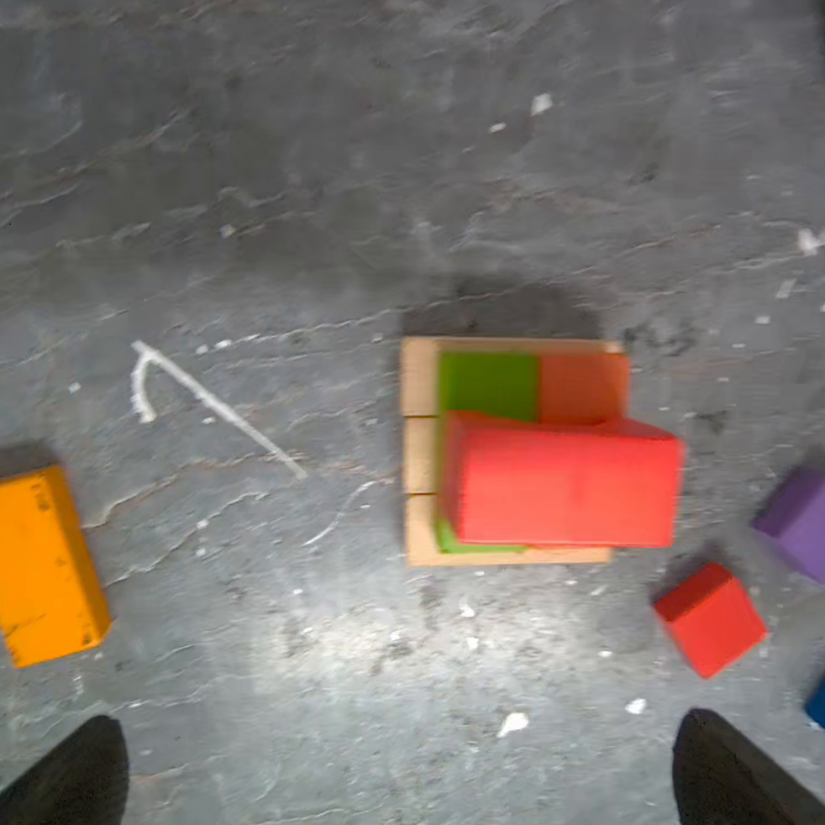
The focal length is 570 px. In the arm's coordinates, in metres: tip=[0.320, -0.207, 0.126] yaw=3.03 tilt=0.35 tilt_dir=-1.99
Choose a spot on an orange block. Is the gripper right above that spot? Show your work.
Orange block: pixel (19, 517)
Where the gripper would land: (362, 534)
Offset right in the image: about -0.110 m
Offset up in the image: about 0.013 m
Image right, in the arm's axes = (cos(yaw), sin(yaw)) = (cos(3.03), sin(3.03)) = (-0.994, 0.111)
Image up, in the arm's axes = (-sin(yaw), cos(yaw)) = (-0.111, -0.994)
Move = offset right * image right + offset up * image up = -0.110 * (-0.994, 0.111) + 0.013 * (-0.111, -0.994) = (0.108, -0.025) m
New position = tip + move = (0.320, -0.207) + (0.108, -0.025) = (0.428, -0.232) m
Length of the move = sqrt(0.108^2 + (-0.025)^2) = 0.111 m
Lined up (within 0.02 m)? 0.111 >= 0.02, so no
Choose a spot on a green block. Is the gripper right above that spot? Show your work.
Green block: pixel (484, 381)
Where the gripper would land: (362, 534)
Offset right in the image: about 0.036 m
Offset up in the image: about 0.053 m
Image right, in the arm's axes = (cos(yaw), sin(yaw)) = (cos(3.03), sin(3.03)) = (-0.994, 0.111)
Image up, in the arm's axes = (-sin(yaw), cos(yaw)) = (-0.111, -0.994)
Move = offset right * image right + offset up * image up = 0.036 * (-0.994, 0.111) + 0.053 * (-0.111, -0.994) = (-0.042, -0.049) m
New position = tip + move = (0.320, -0.207) + (-0.042, -0.049) = (0.278, -0.256) m
Length of the move = sqrt((-0.042)^2 + (-0.049)^2) = 0.065 m
Lined up (within 0.02 m)? 0.065 >= 0.02, so no
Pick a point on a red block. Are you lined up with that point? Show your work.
Red block: pixel (714, 622)
Where the gripper would land: (362, 534)
Offset right in the image: about 0.132 m
Offset up in the image: about -0.034 m
Image right, in the arm's axes = (cos(yaw), sin(yaw)) = (cos(3.03), sin(3.03)) = (-0.994, 0.111)
Image up, in the arm's axes = (-sin(yaw), cos(yaw)) = (-0.111, -0.994)
Move = offset right * image right + offset up * image up = 0.132 * (-0.994, 0.111) + (-0.034) * (-0.111, -0.994) = (-0.127, 0.048) m
New position = tip + move = (0.320, -0.207) + (-0.127, 0.048) = (0.193, -0.159) m
Length of the move = sqrt((-0.127)^2 + 0.048^2) = 0.136 m
Lined up (within 0.02 m)? 0.136 >= 0.02, so no
